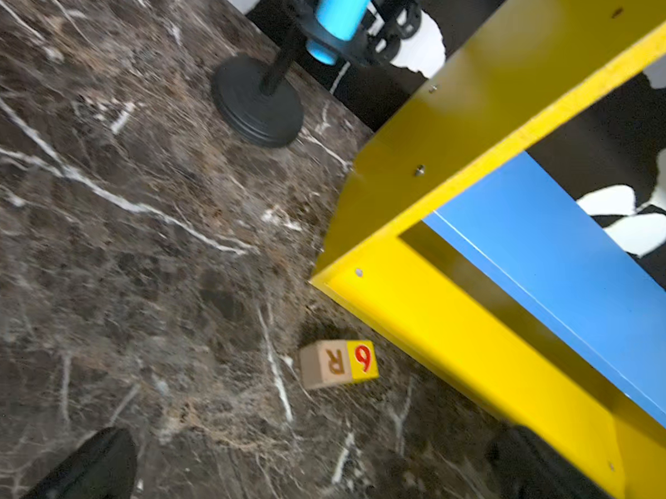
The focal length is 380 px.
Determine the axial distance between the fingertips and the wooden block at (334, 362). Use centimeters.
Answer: roughly 15.7 cm
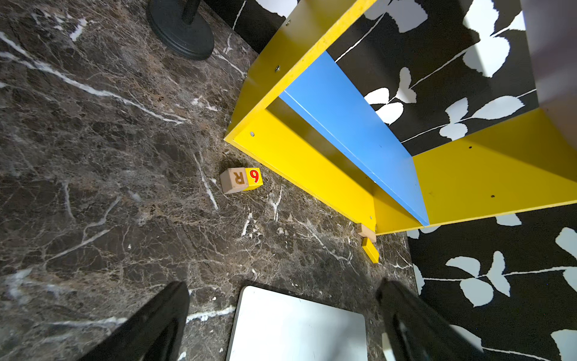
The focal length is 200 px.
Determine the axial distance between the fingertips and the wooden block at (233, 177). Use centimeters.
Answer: roughly 20.1 cm
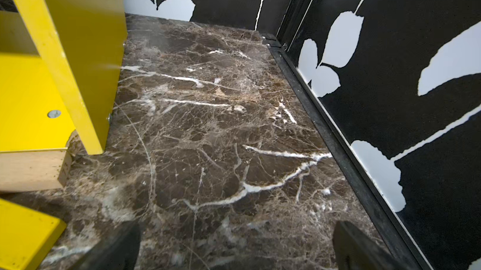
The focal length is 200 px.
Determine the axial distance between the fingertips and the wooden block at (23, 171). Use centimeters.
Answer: roughly 4.8 cm
